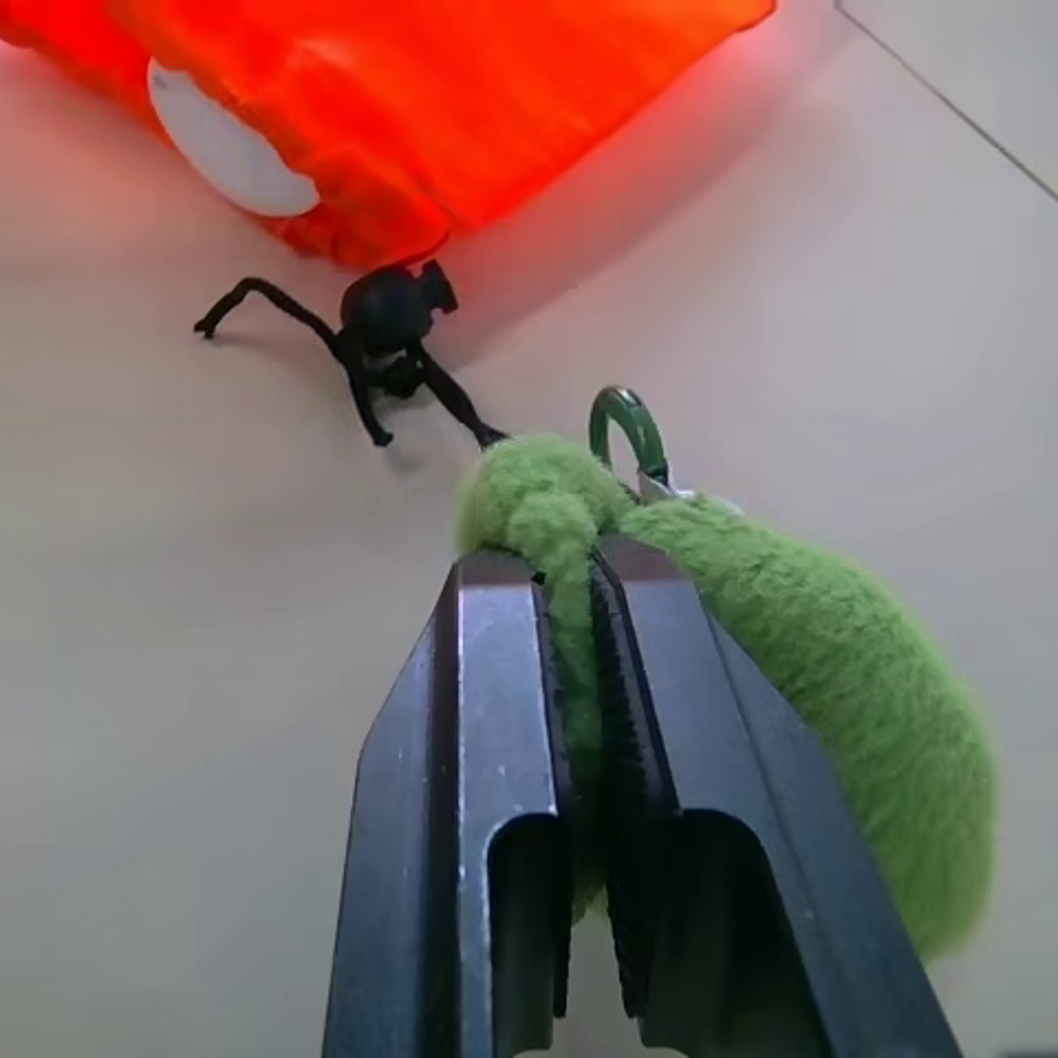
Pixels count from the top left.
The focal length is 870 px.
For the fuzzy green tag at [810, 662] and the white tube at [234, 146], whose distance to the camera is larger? Probably the white tube.
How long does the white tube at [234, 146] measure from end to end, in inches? around 1.6 in
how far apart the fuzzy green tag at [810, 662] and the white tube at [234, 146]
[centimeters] Around 14.2 cm.
